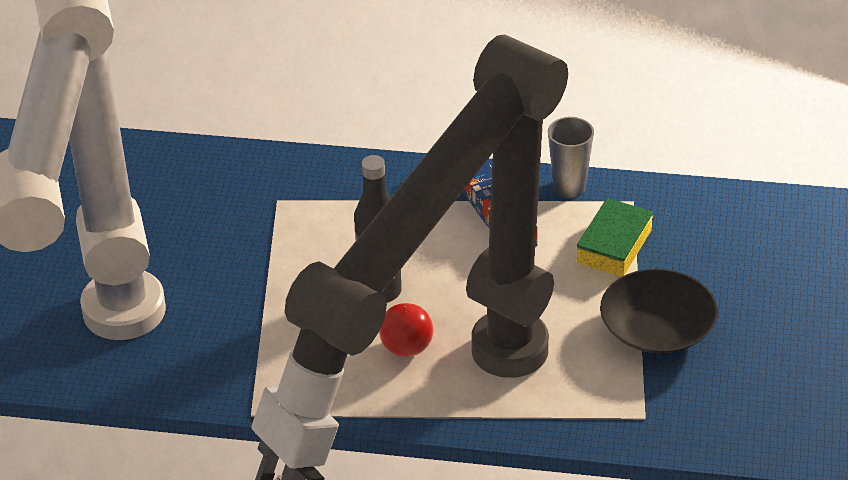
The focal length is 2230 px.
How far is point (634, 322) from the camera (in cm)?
302.8
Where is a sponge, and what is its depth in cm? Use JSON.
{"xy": [614, 237], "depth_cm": 310.6}
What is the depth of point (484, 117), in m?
2.635
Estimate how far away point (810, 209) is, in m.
3.196
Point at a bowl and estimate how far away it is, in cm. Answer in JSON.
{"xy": [658, 310], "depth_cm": 304.4}
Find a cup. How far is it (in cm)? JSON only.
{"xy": [570, 155], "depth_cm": 316.0}
